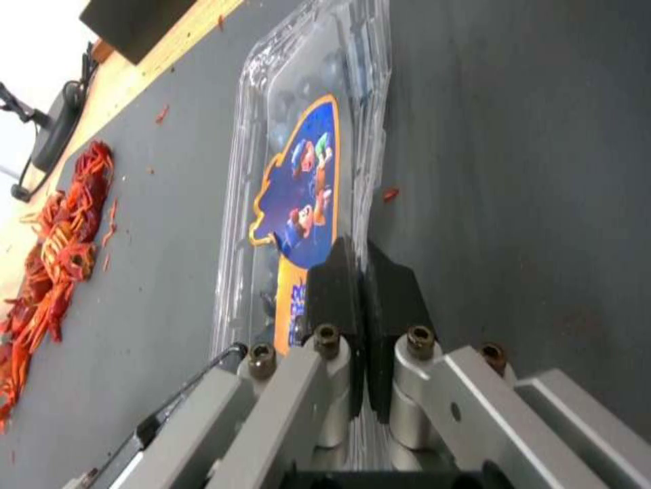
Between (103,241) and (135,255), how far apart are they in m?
0.09

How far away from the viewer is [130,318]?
288mm

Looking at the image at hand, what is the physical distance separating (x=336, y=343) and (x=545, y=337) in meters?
0.08

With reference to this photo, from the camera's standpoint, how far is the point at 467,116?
157mm

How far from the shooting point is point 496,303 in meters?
0.13

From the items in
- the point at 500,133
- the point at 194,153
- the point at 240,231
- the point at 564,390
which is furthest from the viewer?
the point at 194,153

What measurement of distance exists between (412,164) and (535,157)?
0.05 m

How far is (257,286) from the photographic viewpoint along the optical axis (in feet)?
0.64

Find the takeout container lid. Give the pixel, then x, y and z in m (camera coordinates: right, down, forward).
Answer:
(298, 183), at (-0.015, -0.025, 0.179)

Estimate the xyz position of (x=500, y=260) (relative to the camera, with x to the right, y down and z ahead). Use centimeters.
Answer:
(6.9, 0.4, 13.1)

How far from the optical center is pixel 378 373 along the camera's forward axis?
0.324ft

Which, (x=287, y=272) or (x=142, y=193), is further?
(x=142, y=193)

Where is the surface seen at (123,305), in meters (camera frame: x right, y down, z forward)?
(-0.187, 0.041, 0.303)

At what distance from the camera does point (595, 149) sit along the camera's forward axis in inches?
4.81

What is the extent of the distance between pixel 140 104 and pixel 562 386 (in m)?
0.50

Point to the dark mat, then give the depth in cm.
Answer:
(516,169), 13.7 cm

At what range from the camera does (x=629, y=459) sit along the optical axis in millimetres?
60

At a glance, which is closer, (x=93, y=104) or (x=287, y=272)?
(x=287, y=272)

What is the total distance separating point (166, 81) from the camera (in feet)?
1.33
